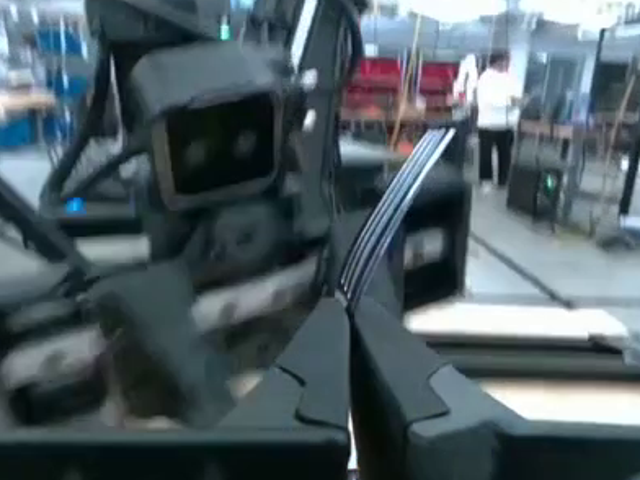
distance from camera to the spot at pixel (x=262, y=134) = 18.5 cm
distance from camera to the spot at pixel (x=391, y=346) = 8.3 cm
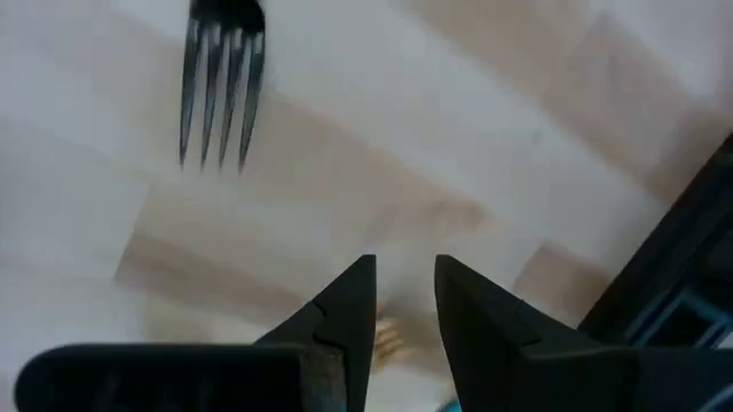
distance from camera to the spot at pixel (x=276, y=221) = 13.5 cm
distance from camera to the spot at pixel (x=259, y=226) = 13.4 cm
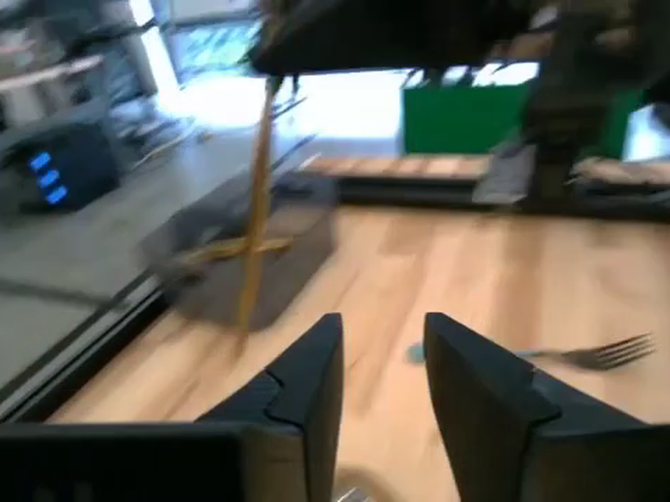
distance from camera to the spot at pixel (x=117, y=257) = 236.2 cm
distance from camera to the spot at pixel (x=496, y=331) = 37.8 cm
